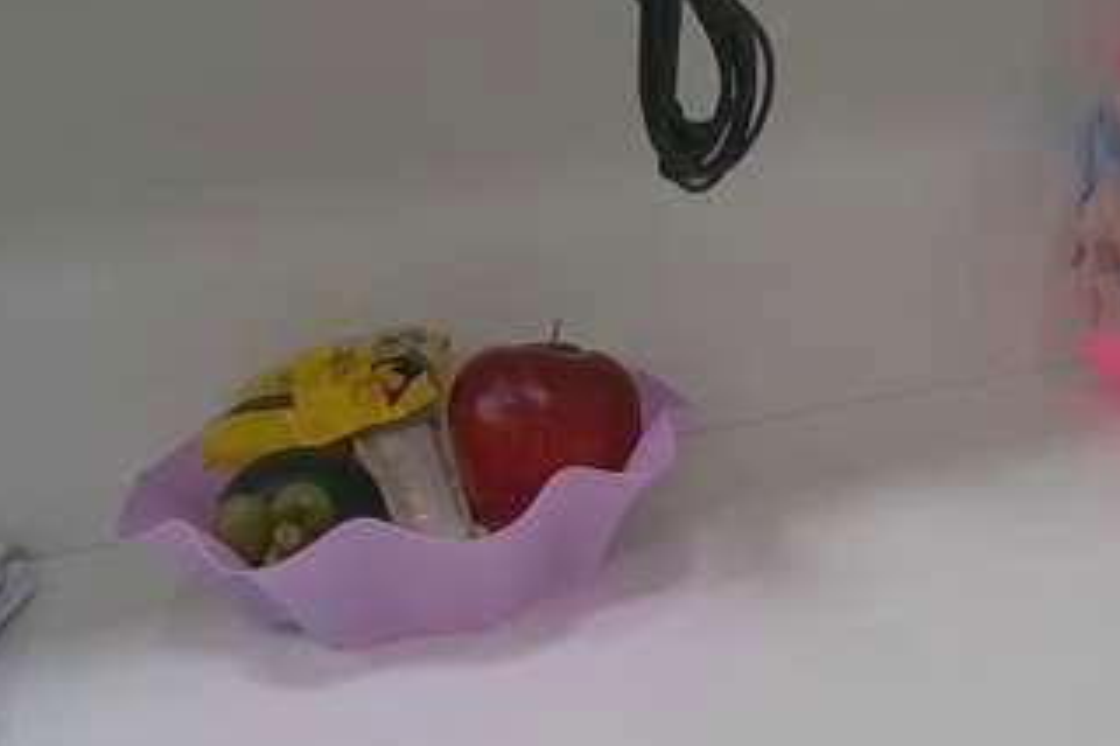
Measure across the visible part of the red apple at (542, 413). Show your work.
Actual span ≈ 7.5 cm
Opposite edges: (456, 457), (628, 371)
Apparent span = √((628 − 456)² + (457 − 371)²) = 192 px
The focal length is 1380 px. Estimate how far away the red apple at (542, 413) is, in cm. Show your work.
Distance = focal length × actual span ÷ apparent span = 1380 × 7.5 ÷ 192 = 53.9 cm
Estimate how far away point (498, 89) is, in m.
0.612
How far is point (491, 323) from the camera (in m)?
0.645
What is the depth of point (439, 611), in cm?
48.0
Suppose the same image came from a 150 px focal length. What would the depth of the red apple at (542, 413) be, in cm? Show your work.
Distance = focal length × actual span ÷ apparent span = 150 × 7.5 ÷ 192 = 5.9 cm
